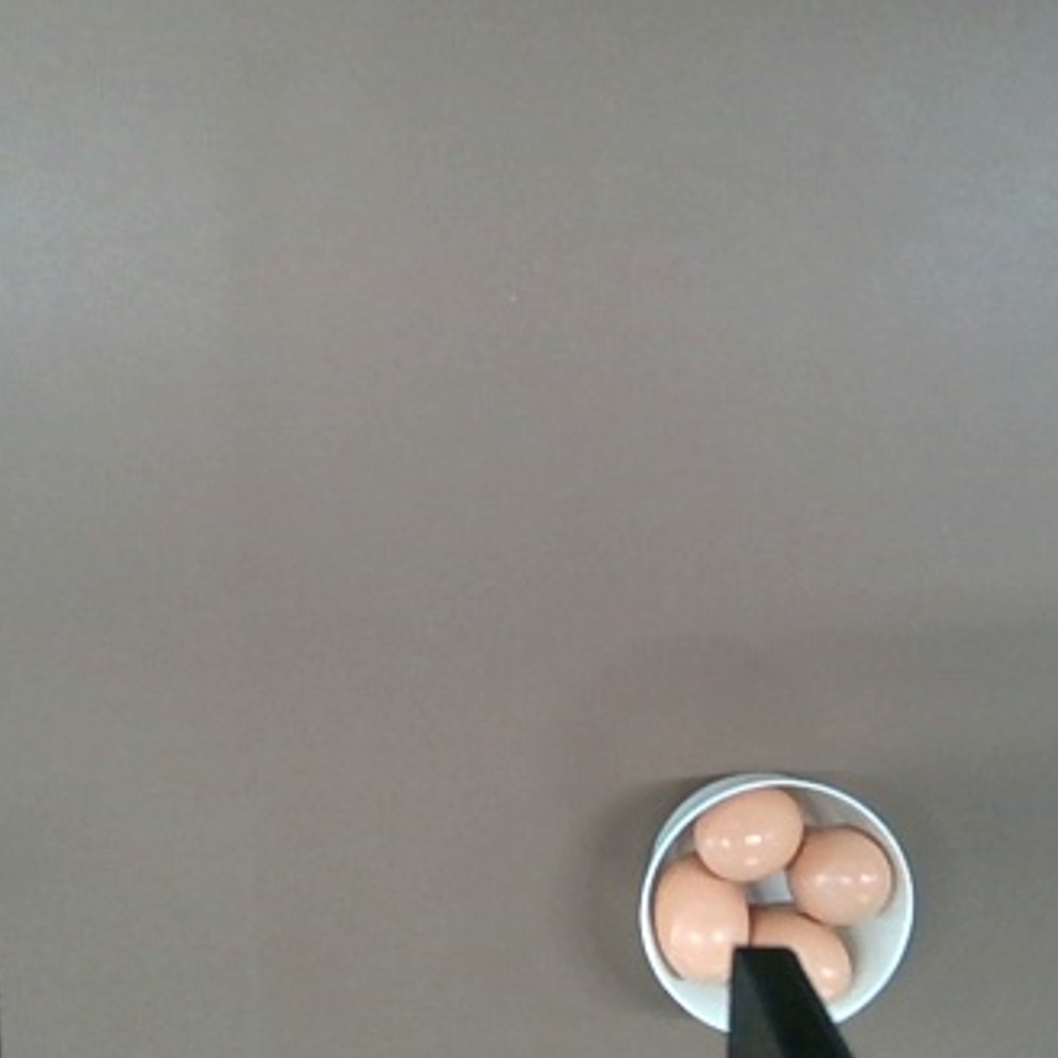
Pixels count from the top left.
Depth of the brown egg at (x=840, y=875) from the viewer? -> 0.53 m
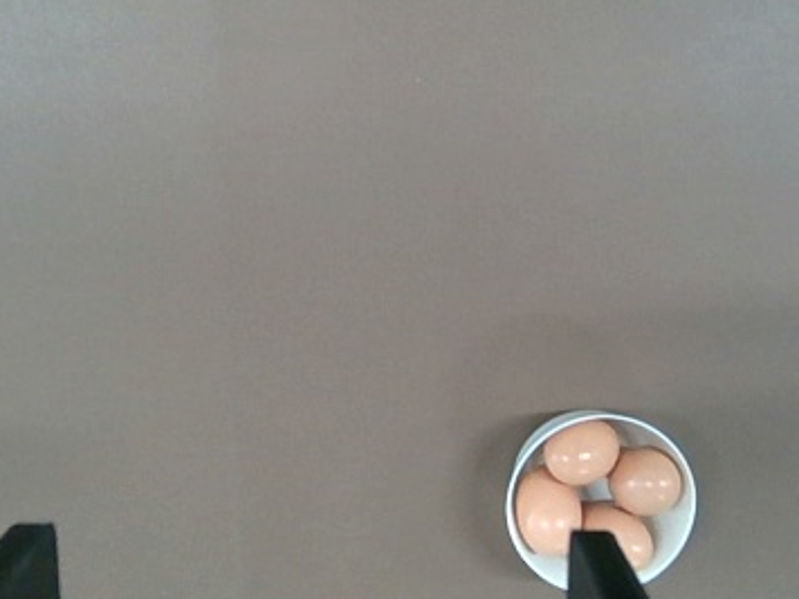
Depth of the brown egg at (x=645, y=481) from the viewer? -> 0.53 m
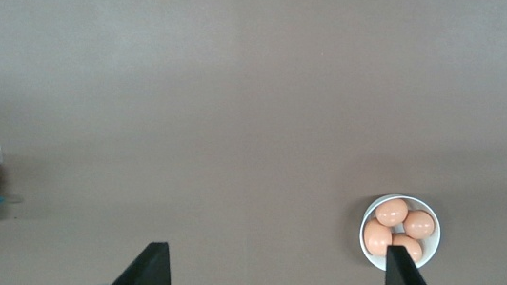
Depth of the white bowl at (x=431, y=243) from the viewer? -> 0.54 m
